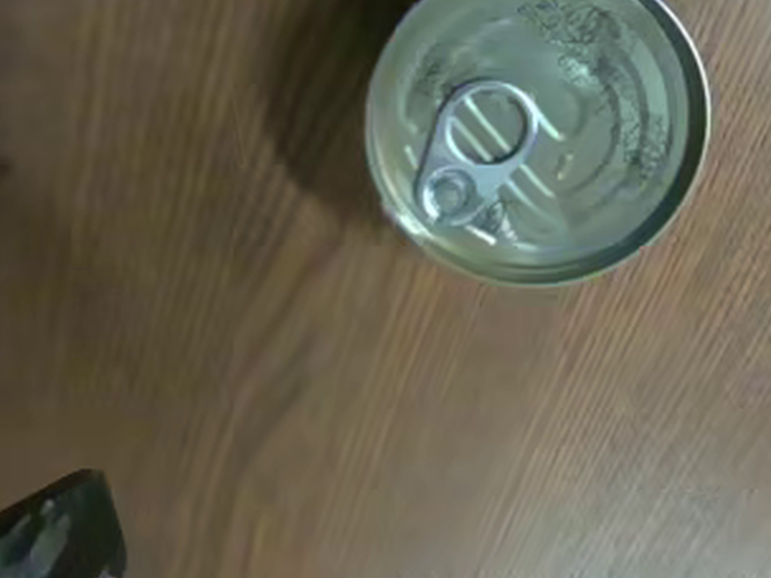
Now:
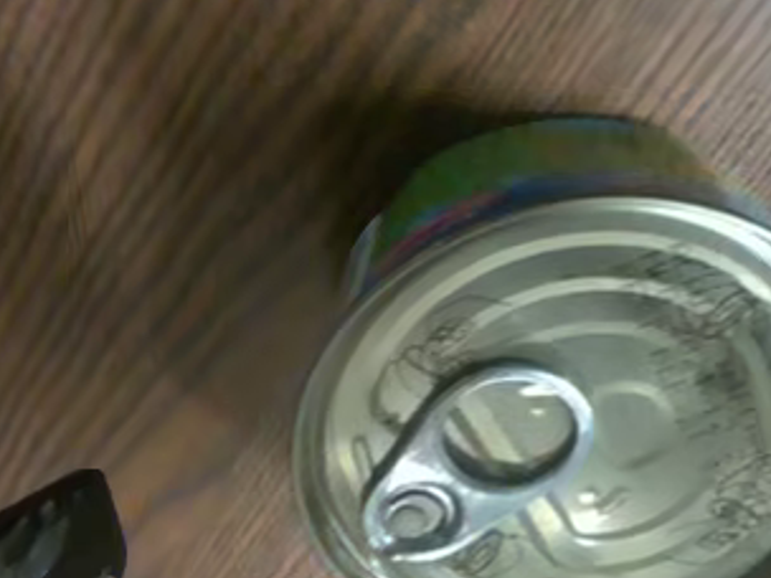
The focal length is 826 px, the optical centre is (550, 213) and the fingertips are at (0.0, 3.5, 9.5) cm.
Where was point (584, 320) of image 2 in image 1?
[512, 46]
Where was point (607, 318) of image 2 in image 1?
[524, 41]
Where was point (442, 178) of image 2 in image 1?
out of view
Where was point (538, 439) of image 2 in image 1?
[508, 128]
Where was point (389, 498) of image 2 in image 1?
[430, 185]
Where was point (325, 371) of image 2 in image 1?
[373, 109]
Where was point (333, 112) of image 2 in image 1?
out of view
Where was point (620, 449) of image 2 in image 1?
[558, 126]
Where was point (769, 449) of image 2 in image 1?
[647, 110]
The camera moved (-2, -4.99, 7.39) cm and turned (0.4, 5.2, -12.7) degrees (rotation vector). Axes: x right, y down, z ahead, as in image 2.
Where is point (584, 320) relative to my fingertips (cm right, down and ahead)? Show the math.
In image 1: (512, 46)
Lens distortion: small
Without the rotation = (512, 46) rotated by (-0.4, -5.2, 12.7) degrees = (474, 38)
Disparity in y = 38 - 320 = -282 px
Pixels from centre = 38 - 213 = -175 px
Depth = (focal length * move down - pixels from centre * move ahead) / disparity = (826 * (-4.99) - (-175) * 7.39) / (-282) = (-4121.74 - (-1293.25)) / (-282) = -2828.49 / (-282) = 10.0 cm
Right of the camera = (x - centre x) * depth / focal length = (584 - 550) * 10.0 / 826 = 0.4 cm
Down from the camera = (y - centre y) * depth / focal length = (320 - 213) * 10.0 / 826 = 1.3 cm
From the fingertips = (right, down, depth) - fingertips = (0.4, 1.3, 10.0) - (0.0, 3.5, 9.5) = (0.4, -2.2, 0.5) cm
Between the fingers? maybe
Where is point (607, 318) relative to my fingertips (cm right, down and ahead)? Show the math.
In image 1: (524, 41)
Lens distortion: small
Without the rotation = (524, 41) rotated by (-0.4, -5.2, 12.7) degrees = (487, 36)
Disparity in y = 36 - 318 = -282 px
Pixels from centre = 36 - 213 = -177 px
Depth = (focal length * move down - pixels from centre * move ahead) / disparity = (826 * (-4.99) - (-177) * 7.39) / (-282) = (-4121.74 - (-1308.03)) / (-282) = -2813.71 / (-282) = 10.0 cm
Right of the camera = (x - centre x) * depth / focal length = (607 - 550) * 10.0 / 826 = 0.7 cm
Down from the camera = (y - centre y) * depth / focal length = (318 - 213) * 10.0 / 826 = 1.3 cm
From the fingertips = (right, down, depth) - fingertips = (0.7, 1.3, 10.0) - (0.0, 3.5, 9.5) = (0.7, -2.2, 0.5) cm
Between the fingers? no
